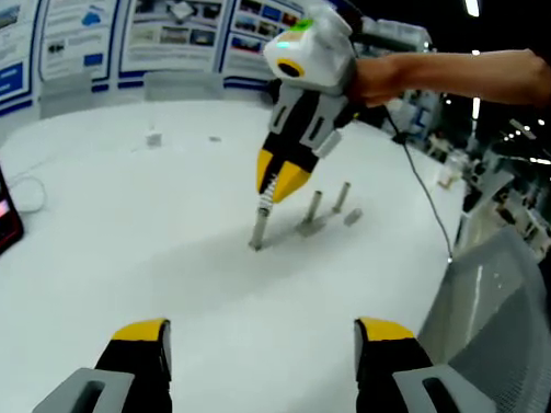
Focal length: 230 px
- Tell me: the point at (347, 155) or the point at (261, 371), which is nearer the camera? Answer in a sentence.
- Between the point at (261, 371) and the point at (347, 155), the nearer to the camera turns out to be the point at (261, 371).
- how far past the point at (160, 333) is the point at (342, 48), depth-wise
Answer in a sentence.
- From the camera, the point at (342, 48) is more distant than the point at (160, 333) by 9.1 cm.
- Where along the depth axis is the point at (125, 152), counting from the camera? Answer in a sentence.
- From the lens, the point at (125, 152) is about 42.1 cm away.
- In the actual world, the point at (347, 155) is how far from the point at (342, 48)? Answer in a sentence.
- Between the point at (347, 155) and the point at (342, 48), the distance is 62.1 cm.
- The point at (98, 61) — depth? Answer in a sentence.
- Relative to the camera, the point at (98, 61) sits at a depth of 121.1 cm.
